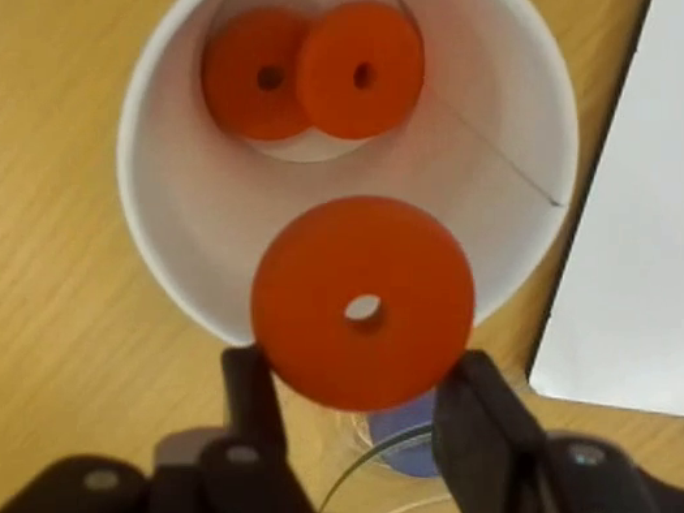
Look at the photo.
So which is further, the round orange block located at <361, 270> or the spot at <159, 128>? Use a full sentence.
Measured from the camera, the farther of the round orange block located at <361, 270> and the spot at <159, 128> is the spot at <159, 128>.
Which sits closer to the camera, the spot at <546, 414> or the spot at <7, 220>, in this frame? Use a full sentence.
Of the spot at <546, 414> and the spot at <7, 220>, nearest the camera position is the spot at <7, 220>.
Identify whichever of the spot at <658, 231> and the spot at <196, 448> lies farther from the camera. Use a full sentence.
Of the spot at <658, 231> and the spot at <196, 448>, the one sitting further away is the spot at <658, 231>.
More than 20 in between the camera and the spot at <437, 115>? Yes or no?
No
What is the distance between the camera and the spot at <680, 292>? Use a full sentence.
The estimated depth of the spot at <680, 292> from the camera is 12.6 in.
How far is it from the spot at <7, 220> over to the round orange block located at <361, 270>? Use a full sentence.
The segment joining the spot at <7, 220> and the round orange block located at <361, 270> has a length of 6.7 in.
how far between the spot at <196, 448> and the spot at <159, 128>
Use a full sentence.
Measured in 3D, the distance from the spot at <196, 448> to the spot at <159, 128> is 3.4 in.
